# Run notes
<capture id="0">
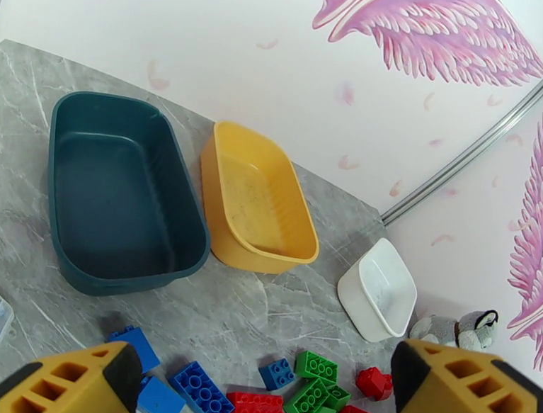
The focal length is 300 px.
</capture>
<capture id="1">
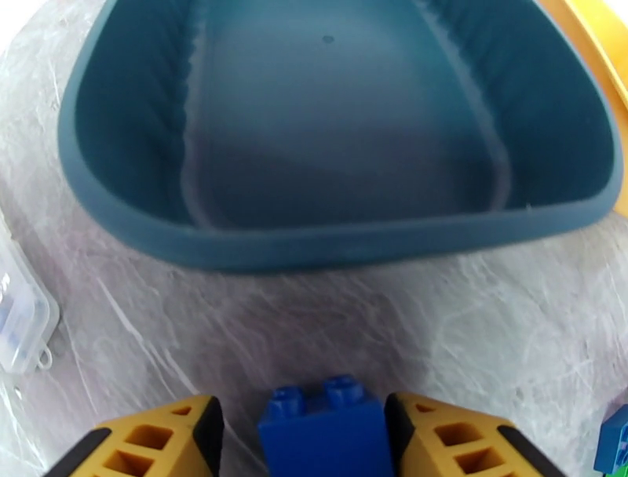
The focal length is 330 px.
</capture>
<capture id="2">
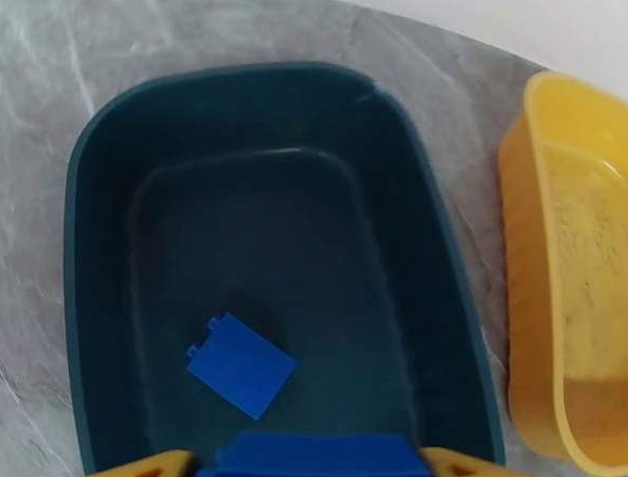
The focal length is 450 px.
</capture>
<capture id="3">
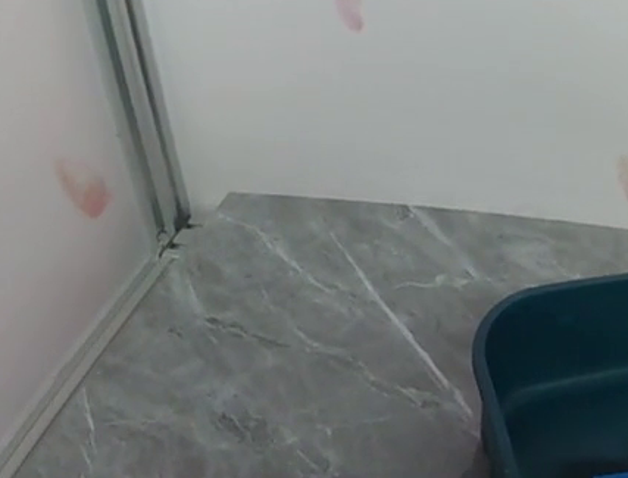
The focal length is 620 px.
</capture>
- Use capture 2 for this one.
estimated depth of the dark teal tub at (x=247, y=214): 0.25 meters
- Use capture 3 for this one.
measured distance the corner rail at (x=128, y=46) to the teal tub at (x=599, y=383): 0.41 meters
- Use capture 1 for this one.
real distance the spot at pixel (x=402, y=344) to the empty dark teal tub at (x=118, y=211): 0.10 meters
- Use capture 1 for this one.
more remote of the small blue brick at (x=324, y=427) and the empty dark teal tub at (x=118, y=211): The small blue brick
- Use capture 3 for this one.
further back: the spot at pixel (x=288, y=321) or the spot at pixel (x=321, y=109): The spot at pixel (x=321, y=109)
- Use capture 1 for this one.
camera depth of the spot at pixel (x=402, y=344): 0.11 meters
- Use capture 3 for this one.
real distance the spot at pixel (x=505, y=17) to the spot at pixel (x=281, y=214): 0.24 meters
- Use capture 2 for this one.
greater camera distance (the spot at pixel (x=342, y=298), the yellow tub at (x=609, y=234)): The yellow tub at (x=609, y=234)
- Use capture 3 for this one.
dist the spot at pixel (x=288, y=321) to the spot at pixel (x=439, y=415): 0.12 meters
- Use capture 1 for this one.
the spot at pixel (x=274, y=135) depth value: 0.12 meters
